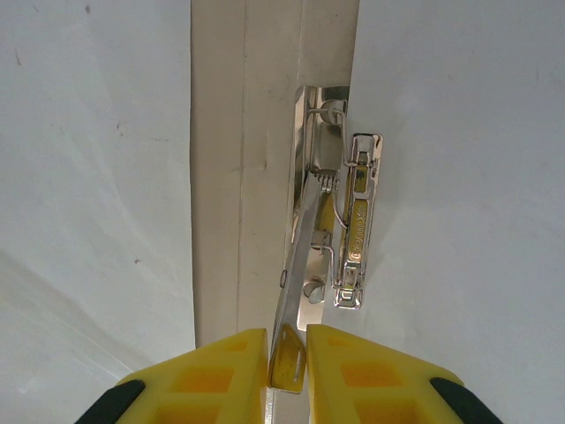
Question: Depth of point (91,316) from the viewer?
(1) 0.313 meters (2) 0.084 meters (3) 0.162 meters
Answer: 3

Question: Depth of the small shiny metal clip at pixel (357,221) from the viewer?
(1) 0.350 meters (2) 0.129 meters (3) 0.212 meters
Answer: 2

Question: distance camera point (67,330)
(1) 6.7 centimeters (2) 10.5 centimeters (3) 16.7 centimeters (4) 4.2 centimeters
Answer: 3

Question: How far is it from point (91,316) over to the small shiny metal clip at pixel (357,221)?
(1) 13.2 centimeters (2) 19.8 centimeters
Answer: 1

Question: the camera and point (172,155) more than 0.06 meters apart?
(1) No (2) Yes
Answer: 2

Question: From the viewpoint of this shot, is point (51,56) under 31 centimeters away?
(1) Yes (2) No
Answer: 1

